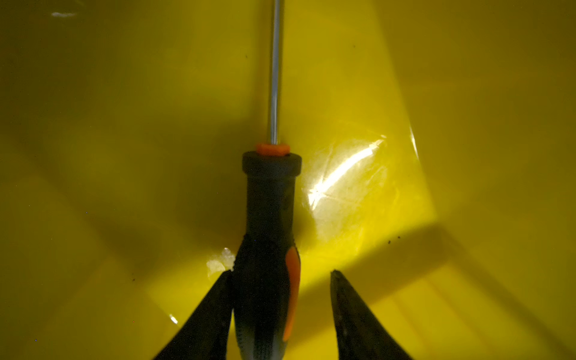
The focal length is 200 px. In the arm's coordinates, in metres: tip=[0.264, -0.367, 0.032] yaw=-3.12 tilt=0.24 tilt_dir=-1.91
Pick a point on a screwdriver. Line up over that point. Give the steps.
Screwdriver: pixel (267, 264)
Where the gripper would land: (283, 289)
Gap right in the image ≈ -0.008 m
Gap up in the image ≈ 0.021 m
Image right, in the arm's axes = (cos(yaw), sin(yaw)) = (cos(-3.12), sin(-3.12)) = (-1.000, -0.022)
Image up, in the arm's axes = (-sin(yaw), cos(yaw)) = (0.022, -1.000)
Move = gap right * image right + gap up * image up = -0.008 * (-1.000, -0.022) + 0.021 * (0.022, -1.000) = (0.008, -0.021) m
New position = tip + move = (0.264, -0.367) + (0.008, -0.021) = (0.272, -0.388) m
Distance to move = sqrt(0.008^2 + (-0.021)^2) = 0.022 m
Lined up already (within 0.02 m)? 0.022 >= 0.02, so no
